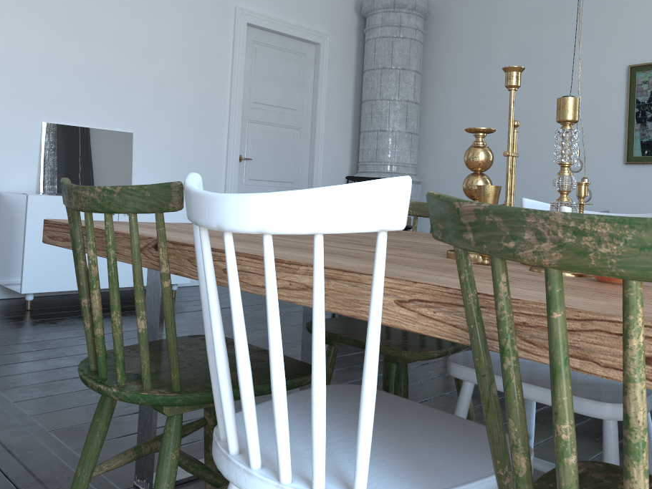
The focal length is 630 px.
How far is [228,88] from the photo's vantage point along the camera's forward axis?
5.47 metres

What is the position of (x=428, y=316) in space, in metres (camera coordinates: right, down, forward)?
(0.12, 0.08, 0.76)

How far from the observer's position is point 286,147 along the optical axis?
239 inches

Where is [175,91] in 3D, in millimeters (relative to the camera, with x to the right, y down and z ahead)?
(-1249, -1266, 5109)

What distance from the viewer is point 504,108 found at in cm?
591

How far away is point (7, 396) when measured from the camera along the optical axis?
243 centimetres

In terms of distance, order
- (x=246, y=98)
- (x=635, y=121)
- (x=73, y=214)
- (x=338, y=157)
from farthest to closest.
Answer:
(x=338, y=157) > (x=246, y=98) > (x=635, y=121) > (x=73, y=214)

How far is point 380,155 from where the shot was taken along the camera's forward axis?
6.24 m

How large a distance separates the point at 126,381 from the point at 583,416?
2.01 metres

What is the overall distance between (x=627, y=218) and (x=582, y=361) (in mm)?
192

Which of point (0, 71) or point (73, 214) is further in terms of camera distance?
point (0, 71)

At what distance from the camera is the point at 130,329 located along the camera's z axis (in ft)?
12.0

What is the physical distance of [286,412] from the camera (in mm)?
828

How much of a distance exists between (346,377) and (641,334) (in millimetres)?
2493

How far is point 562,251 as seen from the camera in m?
0.54

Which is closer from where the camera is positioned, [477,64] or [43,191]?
[43,191]

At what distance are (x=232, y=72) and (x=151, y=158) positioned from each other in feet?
3.60

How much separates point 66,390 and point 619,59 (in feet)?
15.8

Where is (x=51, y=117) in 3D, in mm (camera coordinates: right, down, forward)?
(-1973, -915, 4450)

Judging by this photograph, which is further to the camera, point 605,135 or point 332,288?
point 605,135

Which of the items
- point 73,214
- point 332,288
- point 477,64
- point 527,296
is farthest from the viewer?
point 477,64

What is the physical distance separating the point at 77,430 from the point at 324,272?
5.29 feet

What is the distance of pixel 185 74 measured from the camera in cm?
516
